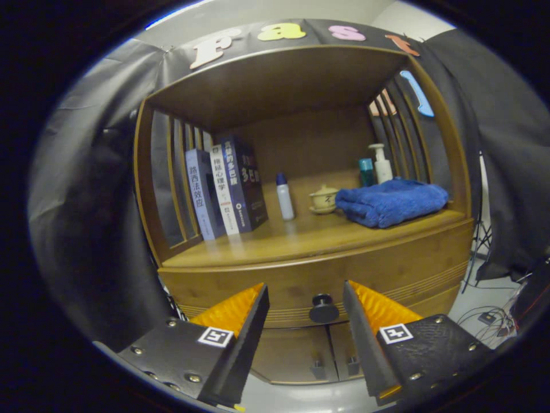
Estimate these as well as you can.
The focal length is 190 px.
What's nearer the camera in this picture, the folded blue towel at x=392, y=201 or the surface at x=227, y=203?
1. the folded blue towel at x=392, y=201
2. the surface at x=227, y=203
1. the folded blue towel at x=392, y=201
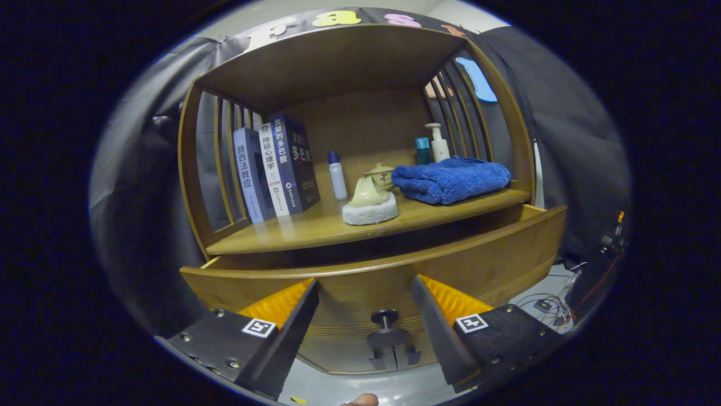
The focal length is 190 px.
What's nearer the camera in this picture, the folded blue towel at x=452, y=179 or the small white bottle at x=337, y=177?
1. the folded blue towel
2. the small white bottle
1. the folded blue towel
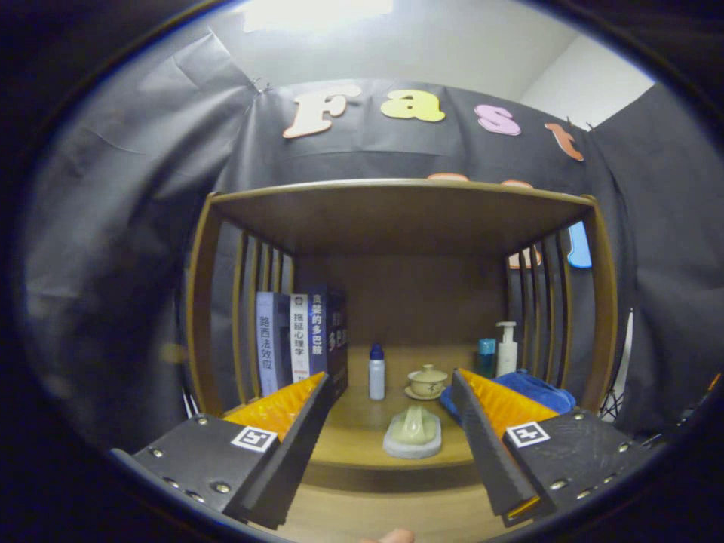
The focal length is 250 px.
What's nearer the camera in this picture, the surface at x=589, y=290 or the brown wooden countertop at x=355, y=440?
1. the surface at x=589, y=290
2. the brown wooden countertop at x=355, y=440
2. the brown wooden countertop at x=355, y=440
